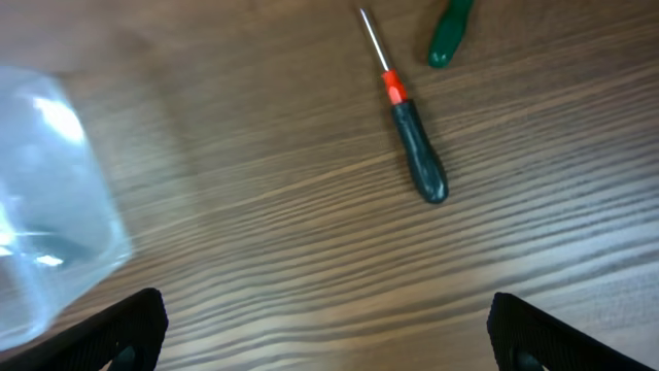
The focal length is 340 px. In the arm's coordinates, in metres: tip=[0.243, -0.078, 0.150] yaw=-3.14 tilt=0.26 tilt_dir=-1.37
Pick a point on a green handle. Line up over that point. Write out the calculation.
Green handle: pixel (451, 26)
Going straight down, the gripper lands at: (338, 192)
Error right in the picture ≈ 0.072 m
Error up in the picture ≈ 0.115 m
Picture right, in the arm's axes = (cos(yaw), sin(yaw)) = (cos(-3.14), sin(-3.14)) = (-1.000, -0.002)
Picture up, in the arm's axes = (-sin(yaw), cos(yaw)) = (0.002, -1.000)
Move = error right * picture right + error up * picture up = 0.072 * (-1.000, -0.002) + 0.115 * (0.002, -1.000) = (-0.072, -0.115) m
Goal = tip + move = (0.243, -0.078) + (-0.072, -0.115) = (0.171, -0.193) m
Length of the move = sqrt((-0.072)^2 + (-0.115)^2) = 0.136 m
Lined up already (within 0.02 m)? 0.136 >= 0.02, so no
